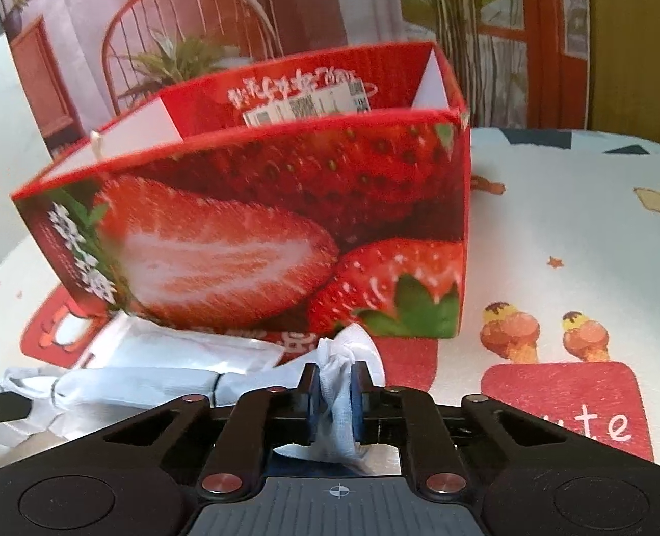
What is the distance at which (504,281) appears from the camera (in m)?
0.234

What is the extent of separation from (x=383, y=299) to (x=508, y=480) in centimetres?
14.6

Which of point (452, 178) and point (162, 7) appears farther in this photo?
point (162, 7)

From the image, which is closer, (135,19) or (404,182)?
(404,182)

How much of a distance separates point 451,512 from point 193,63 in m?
0.745

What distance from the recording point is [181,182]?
17.2cm

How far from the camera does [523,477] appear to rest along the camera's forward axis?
0.052 meters

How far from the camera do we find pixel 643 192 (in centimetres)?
28.0

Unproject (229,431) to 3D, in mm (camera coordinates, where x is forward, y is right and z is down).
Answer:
(72, -21, 33)

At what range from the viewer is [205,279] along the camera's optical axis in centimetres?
21.6

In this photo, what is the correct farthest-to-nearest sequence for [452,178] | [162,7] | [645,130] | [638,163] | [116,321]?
[162,7], [645,130], [638,163], [116,321], [452,178]

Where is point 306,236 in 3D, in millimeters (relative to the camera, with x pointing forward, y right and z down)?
(180, -11, -15)

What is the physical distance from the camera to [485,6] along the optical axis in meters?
0.434

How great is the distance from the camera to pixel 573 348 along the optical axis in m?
0.183

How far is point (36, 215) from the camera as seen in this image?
0.214 meters

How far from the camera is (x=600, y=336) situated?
18.3 centimetres

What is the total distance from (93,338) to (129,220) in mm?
135

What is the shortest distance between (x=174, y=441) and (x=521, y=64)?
62.6cm

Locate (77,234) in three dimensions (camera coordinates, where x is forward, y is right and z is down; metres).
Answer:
(0.216, -0.169, -0.024)

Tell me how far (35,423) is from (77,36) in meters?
0.814

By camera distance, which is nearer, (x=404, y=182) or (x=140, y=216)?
(x=404, y=182)

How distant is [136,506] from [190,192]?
0.154 metres

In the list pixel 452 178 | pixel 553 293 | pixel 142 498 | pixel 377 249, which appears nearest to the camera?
pixel 142 498
